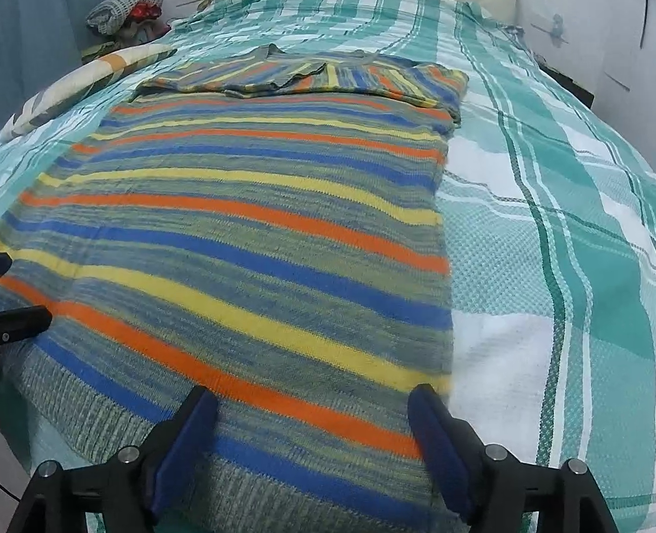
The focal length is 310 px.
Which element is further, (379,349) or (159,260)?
(159,260)

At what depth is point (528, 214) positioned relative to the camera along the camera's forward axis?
0.553ft

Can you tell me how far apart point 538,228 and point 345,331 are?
0.143 meters

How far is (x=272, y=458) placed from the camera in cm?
8.4

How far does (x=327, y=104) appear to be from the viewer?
0.241 m

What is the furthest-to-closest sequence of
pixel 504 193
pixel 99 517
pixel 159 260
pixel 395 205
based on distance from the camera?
pixel 504 193 > pixel 395 205 > pixel 159 260 > pixel 99 517

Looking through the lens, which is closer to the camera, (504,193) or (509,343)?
(509,343)

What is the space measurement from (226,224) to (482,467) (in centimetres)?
14.3

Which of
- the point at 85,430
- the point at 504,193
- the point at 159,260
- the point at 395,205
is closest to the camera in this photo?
the point at 85,430

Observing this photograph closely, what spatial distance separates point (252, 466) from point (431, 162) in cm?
18.7

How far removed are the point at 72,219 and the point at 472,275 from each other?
0.804 ft

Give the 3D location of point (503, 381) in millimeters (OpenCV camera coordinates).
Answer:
(71, 43, 102)

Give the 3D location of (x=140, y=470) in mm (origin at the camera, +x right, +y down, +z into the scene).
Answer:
(-48, 50, 55)

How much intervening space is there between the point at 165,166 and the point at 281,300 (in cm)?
14.1

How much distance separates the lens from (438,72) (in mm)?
316

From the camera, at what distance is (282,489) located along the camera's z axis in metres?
0.078

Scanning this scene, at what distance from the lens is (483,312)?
0.397ft

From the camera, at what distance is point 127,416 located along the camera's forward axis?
89mm

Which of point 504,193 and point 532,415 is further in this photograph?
point 504,193

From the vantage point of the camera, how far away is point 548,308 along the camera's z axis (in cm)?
12.3

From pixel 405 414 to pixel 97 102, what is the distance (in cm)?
58.2

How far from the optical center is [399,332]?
0.370 ft

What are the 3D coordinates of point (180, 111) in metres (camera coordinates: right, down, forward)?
(-0.141, -0.160, 0.257)
